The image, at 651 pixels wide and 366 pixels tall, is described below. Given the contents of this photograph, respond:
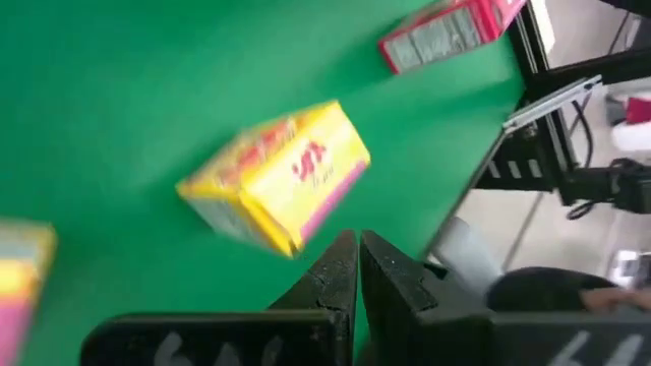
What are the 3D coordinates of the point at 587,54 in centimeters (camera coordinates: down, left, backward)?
(-130.0, -254.9, -320.7)

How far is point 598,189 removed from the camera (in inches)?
24.74

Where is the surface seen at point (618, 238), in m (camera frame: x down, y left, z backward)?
(0.630, -3.513, -3.941)

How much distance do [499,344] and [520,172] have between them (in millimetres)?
763

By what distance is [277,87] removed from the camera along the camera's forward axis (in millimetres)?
286

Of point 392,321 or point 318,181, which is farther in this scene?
point 318,181

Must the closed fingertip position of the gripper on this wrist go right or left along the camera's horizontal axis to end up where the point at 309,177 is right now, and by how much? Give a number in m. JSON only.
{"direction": "left", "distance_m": 0.019}

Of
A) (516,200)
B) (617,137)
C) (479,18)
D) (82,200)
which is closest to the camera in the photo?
(82,200)

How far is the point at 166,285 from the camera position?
235mm

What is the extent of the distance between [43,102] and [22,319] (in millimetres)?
151

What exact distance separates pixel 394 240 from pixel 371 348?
0.120m

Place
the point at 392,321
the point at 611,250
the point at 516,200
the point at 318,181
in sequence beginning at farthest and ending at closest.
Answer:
the point at 611,250, the point at 516,200, the point at 318,181, the point at 392,321

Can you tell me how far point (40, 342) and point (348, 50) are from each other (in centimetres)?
33.1

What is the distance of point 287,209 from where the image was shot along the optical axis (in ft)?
0.487

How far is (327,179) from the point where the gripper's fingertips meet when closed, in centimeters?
5.7

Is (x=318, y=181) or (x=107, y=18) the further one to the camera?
(x=107, y=18)

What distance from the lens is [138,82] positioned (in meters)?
0.223

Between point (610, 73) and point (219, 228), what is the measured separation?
60.1 cm

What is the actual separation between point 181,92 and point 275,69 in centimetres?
8.2

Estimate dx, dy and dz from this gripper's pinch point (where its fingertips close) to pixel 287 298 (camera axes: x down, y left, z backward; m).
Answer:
(0.002, 0.018, 0.047)

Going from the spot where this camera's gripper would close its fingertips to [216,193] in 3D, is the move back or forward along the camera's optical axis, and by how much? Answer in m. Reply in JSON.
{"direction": "forward", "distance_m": 0.058}

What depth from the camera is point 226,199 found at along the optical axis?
0.515ft

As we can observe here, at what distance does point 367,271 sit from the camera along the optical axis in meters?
0.089

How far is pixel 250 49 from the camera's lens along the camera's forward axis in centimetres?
27.2

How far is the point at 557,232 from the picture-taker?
292.9 centimetres

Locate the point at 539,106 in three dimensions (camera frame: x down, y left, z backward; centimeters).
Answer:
(-13.0, -34.2, -52.8)

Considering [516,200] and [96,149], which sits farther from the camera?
[516,200]
